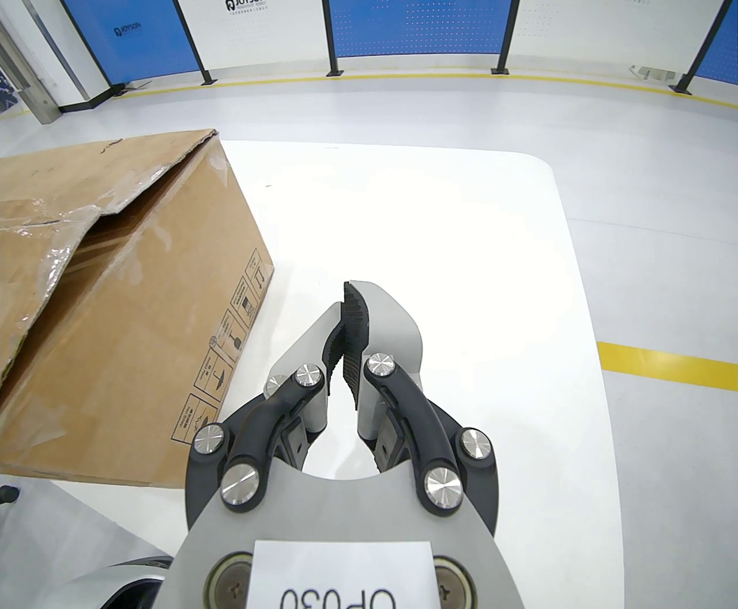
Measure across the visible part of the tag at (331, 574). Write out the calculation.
Real size ≈ 3.2 cm
Endpoints: (251, 574), (435, 574)
Size in pixels = 435 - 251 = 184 px
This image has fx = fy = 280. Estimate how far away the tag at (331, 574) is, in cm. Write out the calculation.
Depth = focal length * real size / size in pixels = 280 * 3.2 / 184 = 4.9 cm
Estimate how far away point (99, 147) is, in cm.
22.7
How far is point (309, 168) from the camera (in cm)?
47.3
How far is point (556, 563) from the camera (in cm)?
16.1
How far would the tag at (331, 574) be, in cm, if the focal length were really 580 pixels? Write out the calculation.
Depth = focal length * real size / size in pixels = 580 * 3.2 / 184 = 10.1 cm
